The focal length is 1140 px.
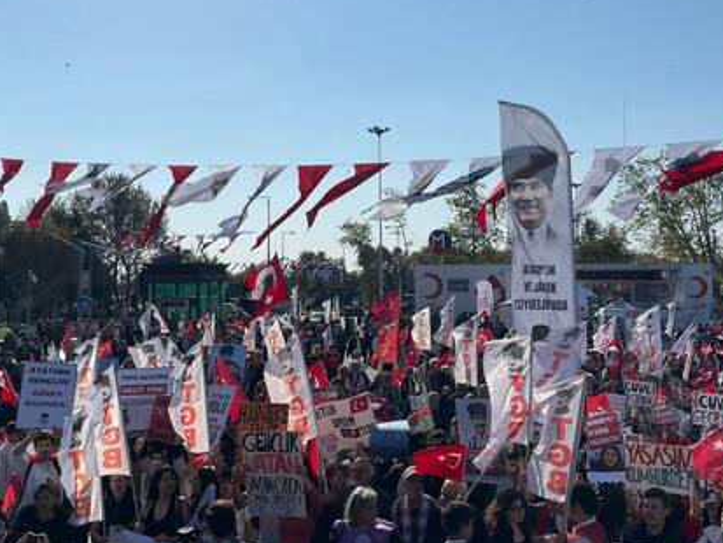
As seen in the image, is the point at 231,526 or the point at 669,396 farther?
the point at 669,396

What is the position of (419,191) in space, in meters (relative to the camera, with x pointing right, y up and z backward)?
(0.77, 1.05, -15.14)

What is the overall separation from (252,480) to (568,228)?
315cm

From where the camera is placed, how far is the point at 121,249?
4689cm

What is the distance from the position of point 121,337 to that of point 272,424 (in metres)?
25.2

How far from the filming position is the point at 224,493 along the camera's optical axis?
928 centimetres

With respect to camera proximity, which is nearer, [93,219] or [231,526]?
[231,526]

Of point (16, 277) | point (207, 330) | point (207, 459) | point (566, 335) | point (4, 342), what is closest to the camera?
point (566, 335)

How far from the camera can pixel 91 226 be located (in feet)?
234

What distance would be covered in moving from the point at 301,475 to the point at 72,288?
68.0 m

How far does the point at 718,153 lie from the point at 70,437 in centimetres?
800

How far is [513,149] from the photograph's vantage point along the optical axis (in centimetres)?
824

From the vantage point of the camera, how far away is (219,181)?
652 inches

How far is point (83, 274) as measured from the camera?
63285 mm

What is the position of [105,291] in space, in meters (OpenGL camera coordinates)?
(-16.93, -1.33, -76.79)

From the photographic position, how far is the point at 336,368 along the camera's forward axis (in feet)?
74.5

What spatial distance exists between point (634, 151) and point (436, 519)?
6.50 meters

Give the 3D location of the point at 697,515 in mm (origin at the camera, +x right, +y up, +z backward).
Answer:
(2416, -1757, -8147)

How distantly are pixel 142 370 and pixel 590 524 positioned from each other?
245 inches

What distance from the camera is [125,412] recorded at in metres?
12.2

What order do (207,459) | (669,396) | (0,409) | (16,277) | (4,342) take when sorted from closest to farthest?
(207,459) → (0,409) → (669,396) → (4,342) → (16,277)

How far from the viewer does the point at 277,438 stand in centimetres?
904

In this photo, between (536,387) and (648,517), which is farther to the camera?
(536,387)
